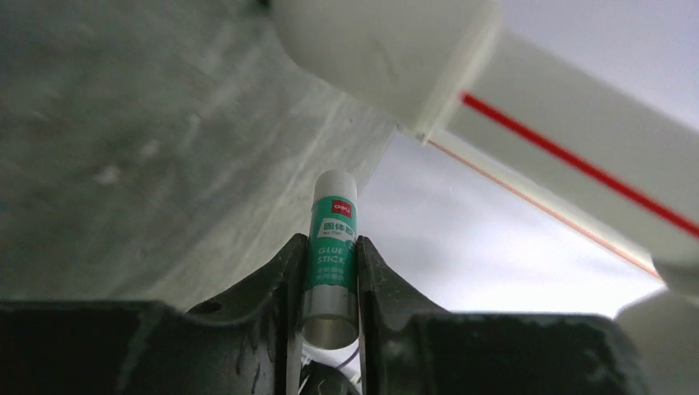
The z-distance from the camera to point (x=272, y=265) is 108 millimetres.
Of point (x=531, y=290) and point (x=336, y=30), the one sitting further away is point (x=531, y=290).
Along the camera's viewing axis, point (x=173, y=109) is 79 millimetres out.
Measured from the camera, point (x=459, y=207) is 649 millimetres away.
From the viewpoint of this photo, point (x=524, y=284) is 654 millimetres away.
Point (x=458, y=264) sits 681 millimetres from the camera.
